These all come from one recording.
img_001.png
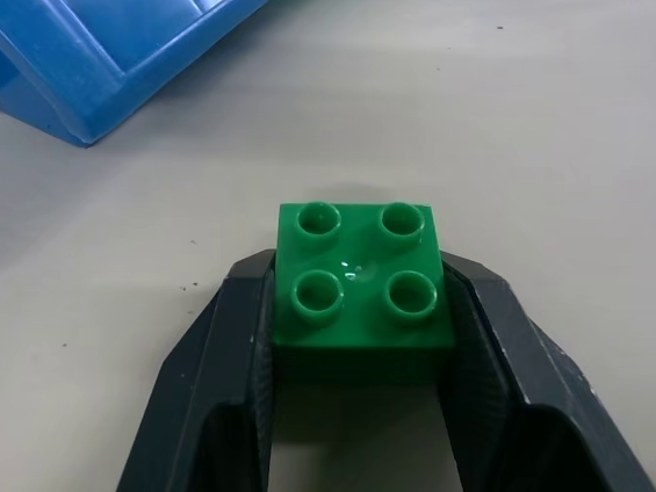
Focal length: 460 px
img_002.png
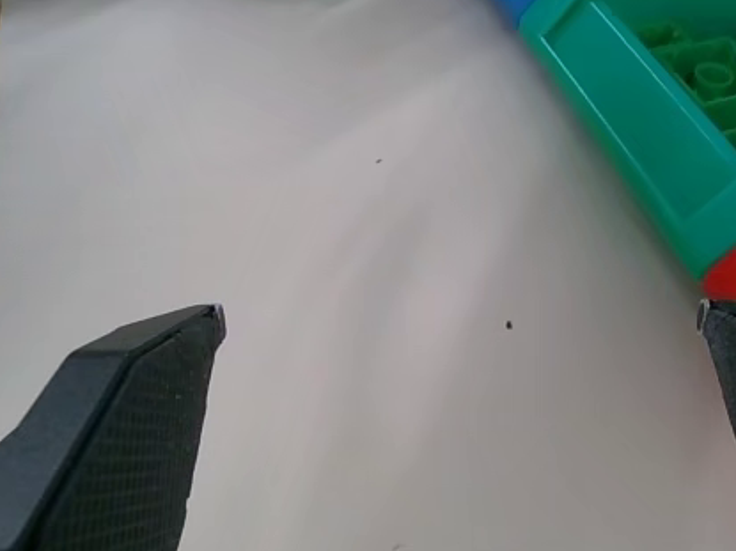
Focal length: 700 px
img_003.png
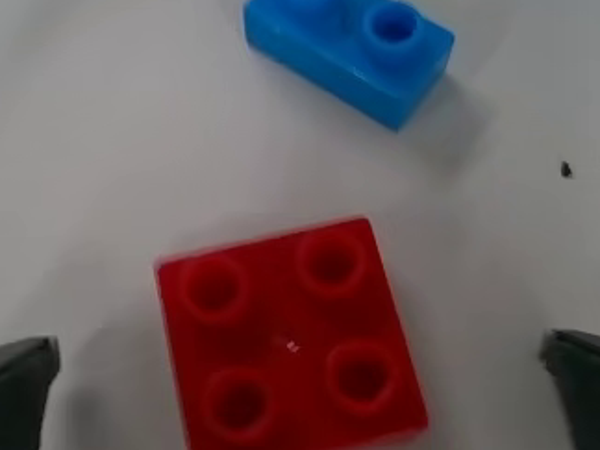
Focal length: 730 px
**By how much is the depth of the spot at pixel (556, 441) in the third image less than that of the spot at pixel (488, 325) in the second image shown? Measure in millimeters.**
110 mm.

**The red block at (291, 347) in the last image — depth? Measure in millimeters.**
101 mm.

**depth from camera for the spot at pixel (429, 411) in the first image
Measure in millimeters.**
81 mm.

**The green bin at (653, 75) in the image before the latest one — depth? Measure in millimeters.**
196 mm.

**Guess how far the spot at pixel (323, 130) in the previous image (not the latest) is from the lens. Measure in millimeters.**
283 mm.

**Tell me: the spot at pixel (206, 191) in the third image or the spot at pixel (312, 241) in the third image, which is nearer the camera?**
The spot at pixel (312, 241) in the third image.

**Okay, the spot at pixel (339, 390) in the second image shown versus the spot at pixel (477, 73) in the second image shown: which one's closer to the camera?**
The spot at pixel (339, 390) in the second image shown.

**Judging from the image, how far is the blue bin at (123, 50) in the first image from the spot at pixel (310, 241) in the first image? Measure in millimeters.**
64 mm.

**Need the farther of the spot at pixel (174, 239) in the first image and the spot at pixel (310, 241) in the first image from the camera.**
The spot at pixel (174, 239) in the first image.

